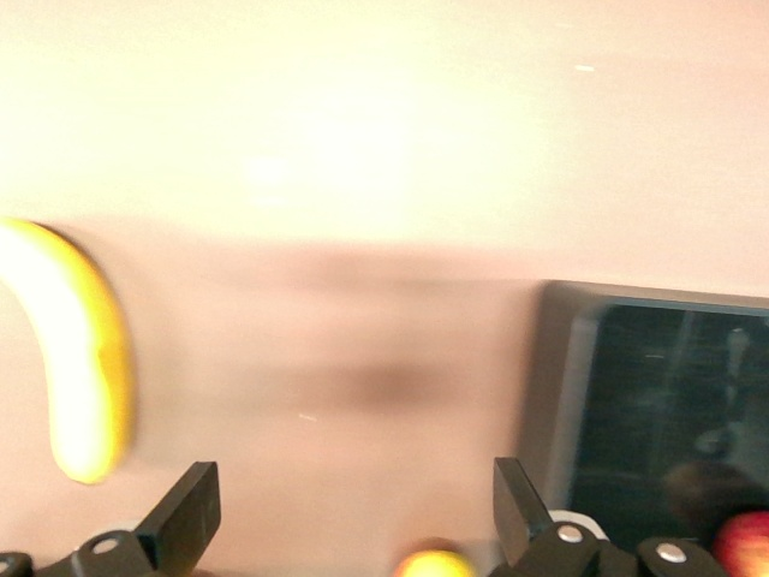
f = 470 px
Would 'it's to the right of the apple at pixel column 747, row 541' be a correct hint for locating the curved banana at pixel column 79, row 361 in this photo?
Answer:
no
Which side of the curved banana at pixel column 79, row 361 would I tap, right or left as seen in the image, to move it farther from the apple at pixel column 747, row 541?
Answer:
right
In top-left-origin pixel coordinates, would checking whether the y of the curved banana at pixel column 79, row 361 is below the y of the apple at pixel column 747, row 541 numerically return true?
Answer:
yes
